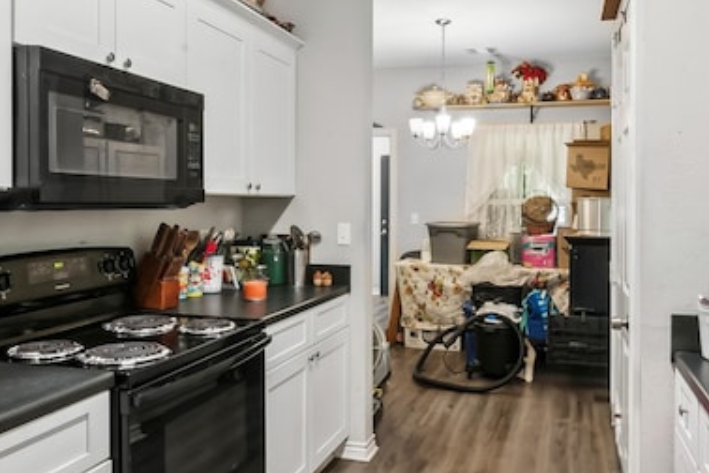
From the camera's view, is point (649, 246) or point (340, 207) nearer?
point (649, 246)

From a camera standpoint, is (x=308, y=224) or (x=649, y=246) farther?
(x=308, y=224)

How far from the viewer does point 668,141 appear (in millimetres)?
1904

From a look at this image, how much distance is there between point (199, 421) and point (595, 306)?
3.11 metres

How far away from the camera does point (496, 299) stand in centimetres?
474

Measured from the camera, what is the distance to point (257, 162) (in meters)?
2.87

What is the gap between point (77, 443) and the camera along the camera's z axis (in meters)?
1.47

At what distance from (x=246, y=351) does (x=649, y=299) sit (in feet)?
4.48

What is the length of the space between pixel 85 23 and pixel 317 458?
6.52 ft

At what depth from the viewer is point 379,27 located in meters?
4.96

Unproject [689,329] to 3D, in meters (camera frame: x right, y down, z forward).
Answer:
(1.12, 0.31, 1.93)

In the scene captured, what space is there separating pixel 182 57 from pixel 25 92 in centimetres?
79

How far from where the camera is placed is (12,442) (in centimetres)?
130

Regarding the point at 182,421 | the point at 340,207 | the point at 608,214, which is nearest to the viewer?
the point at 182,421

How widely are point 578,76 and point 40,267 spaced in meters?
5.18

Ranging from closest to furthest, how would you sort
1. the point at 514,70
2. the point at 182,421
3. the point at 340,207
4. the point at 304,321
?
the point at 182,421 < the point at 304,321 < the point at 340,207 < the point at 514,70

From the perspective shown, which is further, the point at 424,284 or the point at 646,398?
the point at 424,284

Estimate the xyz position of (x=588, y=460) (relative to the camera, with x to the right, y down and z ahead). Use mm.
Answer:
(1186, 1129, 3016)

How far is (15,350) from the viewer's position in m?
1.77

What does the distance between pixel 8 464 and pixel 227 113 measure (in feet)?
5.48

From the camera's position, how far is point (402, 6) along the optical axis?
14.5 ft

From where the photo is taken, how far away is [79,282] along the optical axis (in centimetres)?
222

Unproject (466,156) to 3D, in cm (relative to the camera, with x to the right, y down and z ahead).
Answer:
(118, -84, 620)
